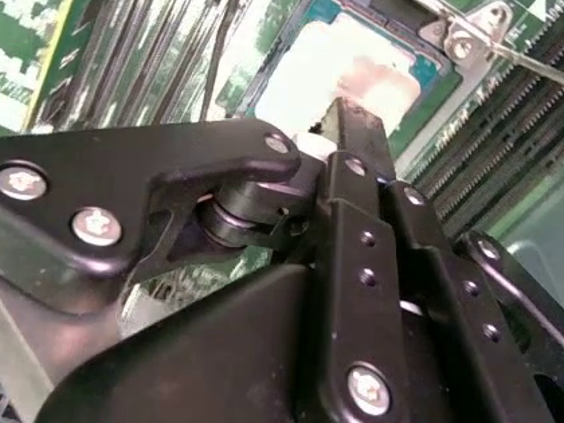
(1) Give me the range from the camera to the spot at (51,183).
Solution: Around 7.7 centimeters
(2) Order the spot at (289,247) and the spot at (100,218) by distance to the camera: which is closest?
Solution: The spot at (100,218)
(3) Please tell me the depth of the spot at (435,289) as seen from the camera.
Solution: Around 9.7 centimeters
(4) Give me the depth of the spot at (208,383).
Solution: Around 6.6 centimeters
